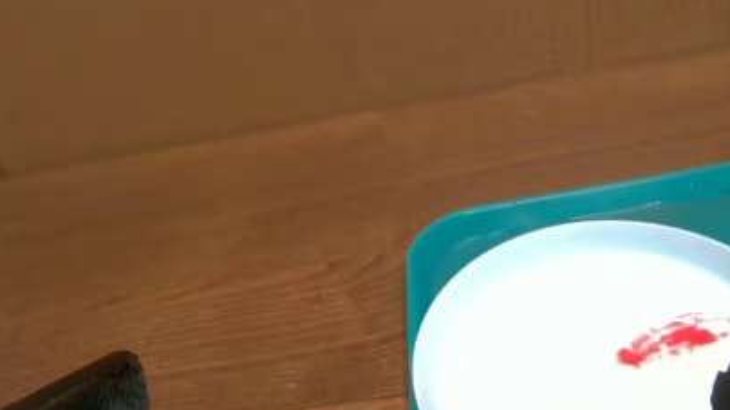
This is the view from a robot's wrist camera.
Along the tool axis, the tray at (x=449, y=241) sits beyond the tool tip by 0.256 m.
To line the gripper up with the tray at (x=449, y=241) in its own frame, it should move 0.011 m to the right and 0.135 m down.
